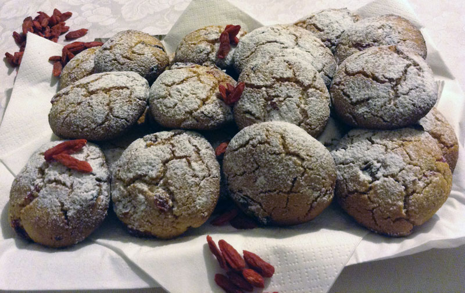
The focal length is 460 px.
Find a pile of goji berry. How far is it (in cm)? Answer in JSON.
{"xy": [42, 31], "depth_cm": 36.1}
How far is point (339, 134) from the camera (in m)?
0.256
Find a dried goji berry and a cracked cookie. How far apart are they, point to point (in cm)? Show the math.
Dried goji berry: pixel (73, 163), depth ~ 22.9 cm
Cracked cookie: pixel (390, 179), depth ~ 22.5 cm
Gap in the image plane ~ 15.7 cm
Depth gap = 22.9 - 22.5 = 0.4 cm
Distance = sqrt(gap in the image plane**2 + depth gap**2) = sqrt(15.7**2 + 0.4**2) = 15.7 cm
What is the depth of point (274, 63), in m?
0.250
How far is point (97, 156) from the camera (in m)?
0.239
